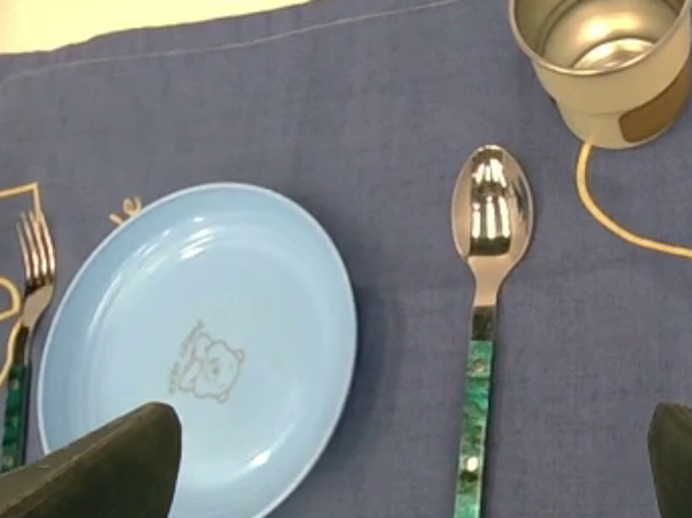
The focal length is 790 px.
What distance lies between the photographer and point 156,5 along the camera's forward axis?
1.870ft

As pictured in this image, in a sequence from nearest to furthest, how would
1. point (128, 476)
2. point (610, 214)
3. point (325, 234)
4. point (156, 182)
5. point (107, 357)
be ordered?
point (128, 476) < point (610, 214) < point (325, 234) < point (107, 357) < point (156, 182)

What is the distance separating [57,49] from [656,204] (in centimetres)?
43.9

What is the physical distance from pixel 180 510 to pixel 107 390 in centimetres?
8.9

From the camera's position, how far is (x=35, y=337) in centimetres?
51.2

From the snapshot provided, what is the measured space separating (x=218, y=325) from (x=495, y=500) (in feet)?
0.61

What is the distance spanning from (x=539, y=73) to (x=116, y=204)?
0.29 metres

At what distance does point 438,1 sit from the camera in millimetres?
460

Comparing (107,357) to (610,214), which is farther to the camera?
(107,357)

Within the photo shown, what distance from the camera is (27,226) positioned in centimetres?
54.8

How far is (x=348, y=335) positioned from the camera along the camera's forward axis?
0.39 meters

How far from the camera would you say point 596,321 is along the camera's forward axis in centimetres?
36.0

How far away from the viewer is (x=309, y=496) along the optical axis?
39.6 cm

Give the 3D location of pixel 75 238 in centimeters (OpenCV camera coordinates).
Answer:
(-17.1, -1.2, 52.6)

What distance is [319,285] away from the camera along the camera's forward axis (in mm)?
423

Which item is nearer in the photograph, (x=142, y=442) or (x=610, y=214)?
(x=142, y=442)

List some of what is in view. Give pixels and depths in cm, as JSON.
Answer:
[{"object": "plate", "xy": [200, 365], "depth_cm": 44.9}]

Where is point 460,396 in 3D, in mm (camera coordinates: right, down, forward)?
(56, 67, 377)
